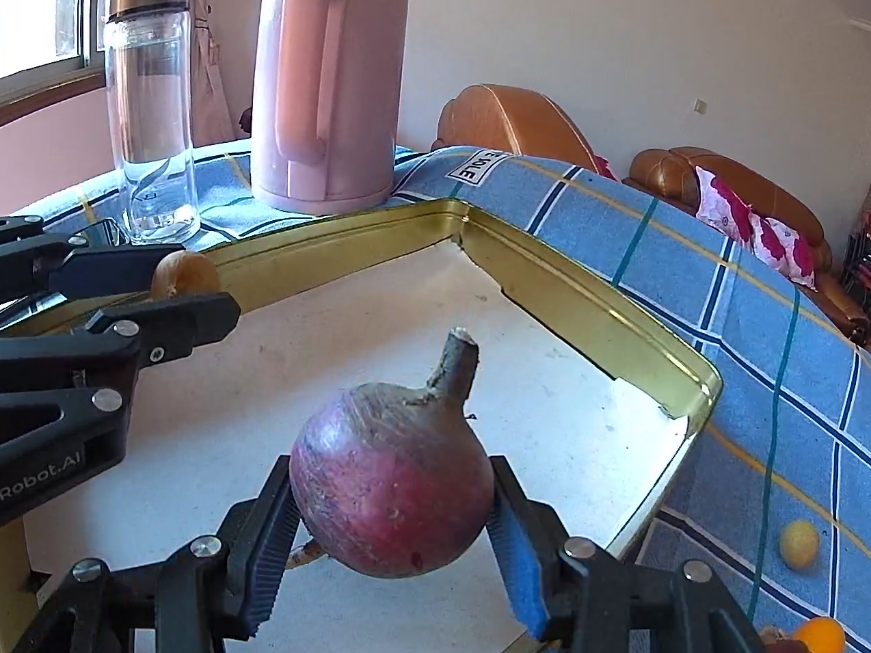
1. To stretch a string straight from the camera to one object, which needs the longer string, the pink jug or the large purple-red round fruit at pixel (390,471)?
the pink jug
2. If the camera may only move in a straight line, which of the pink jug or the large purple-red round fruit at pixel (390,471) is the shorter trip to bump?
the large purple-red round fruit
